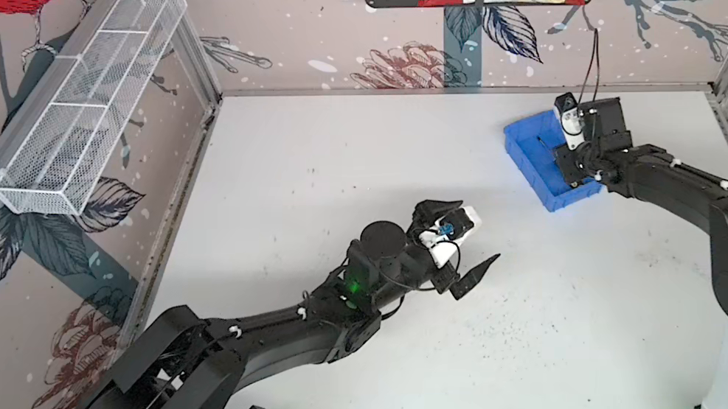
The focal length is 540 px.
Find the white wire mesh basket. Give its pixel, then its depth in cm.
(53, 173), 70.5 cm
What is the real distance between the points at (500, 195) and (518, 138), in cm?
13.0
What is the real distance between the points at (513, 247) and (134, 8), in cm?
79.0
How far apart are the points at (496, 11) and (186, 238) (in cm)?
76.2
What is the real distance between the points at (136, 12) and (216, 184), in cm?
35.7
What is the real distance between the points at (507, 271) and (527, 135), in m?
0.30
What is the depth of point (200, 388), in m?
0.44
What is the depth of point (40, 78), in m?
0.75
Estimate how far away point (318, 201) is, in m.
1.07
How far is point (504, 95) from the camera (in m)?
1.28
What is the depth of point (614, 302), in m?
0.91
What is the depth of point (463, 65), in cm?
123.4
